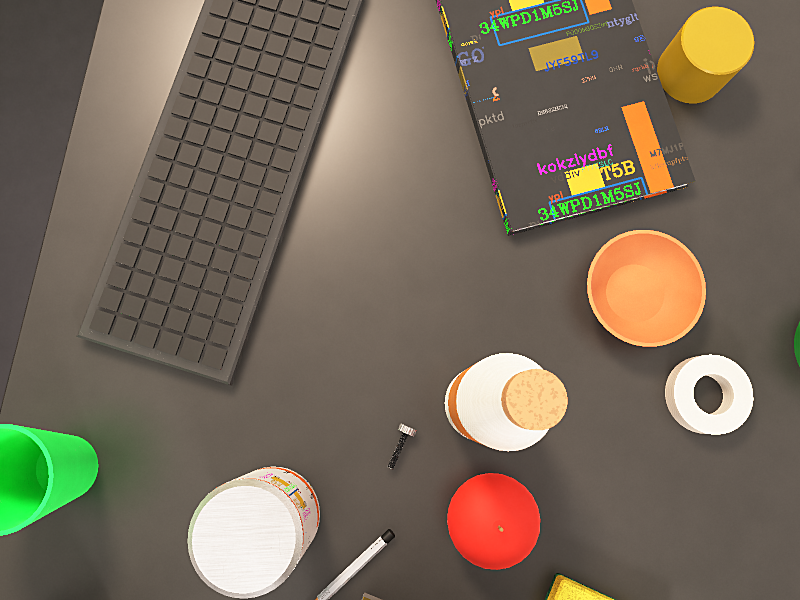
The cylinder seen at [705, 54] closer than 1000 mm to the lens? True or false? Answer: true
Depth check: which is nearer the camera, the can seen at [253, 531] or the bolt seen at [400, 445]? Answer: the can
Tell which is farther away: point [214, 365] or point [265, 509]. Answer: point [214, 365]
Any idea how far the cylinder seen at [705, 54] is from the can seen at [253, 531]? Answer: 491 mm
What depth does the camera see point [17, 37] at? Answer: 1457 mm
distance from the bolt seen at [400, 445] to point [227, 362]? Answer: 152 mm
